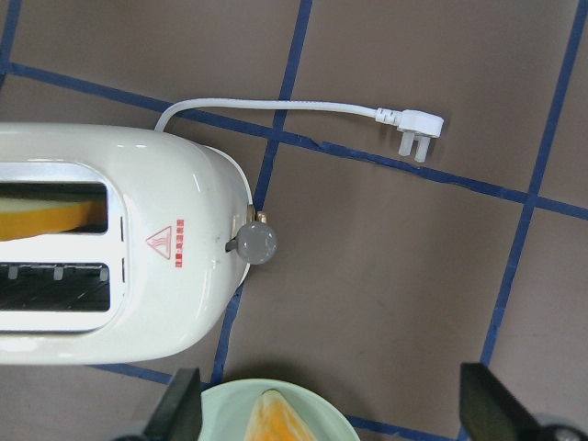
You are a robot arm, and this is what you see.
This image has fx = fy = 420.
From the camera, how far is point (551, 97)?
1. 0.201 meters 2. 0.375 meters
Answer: 2
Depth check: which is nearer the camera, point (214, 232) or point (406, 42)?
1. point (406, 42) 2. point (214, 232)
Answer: 2
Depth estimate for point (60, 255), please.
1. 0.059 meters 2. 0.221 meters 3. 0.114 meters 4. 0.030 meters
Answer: 2
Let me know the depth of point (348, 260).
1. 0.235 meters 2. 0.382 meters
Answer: 2
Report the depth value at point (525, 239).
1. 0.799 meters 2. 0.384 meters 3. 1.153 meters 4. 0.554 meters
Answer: 2
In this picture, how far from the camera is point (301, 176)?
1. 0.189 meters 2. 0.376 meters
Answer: 2
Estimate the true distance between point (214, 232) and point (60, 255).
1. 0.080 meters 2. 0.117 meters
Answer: 1
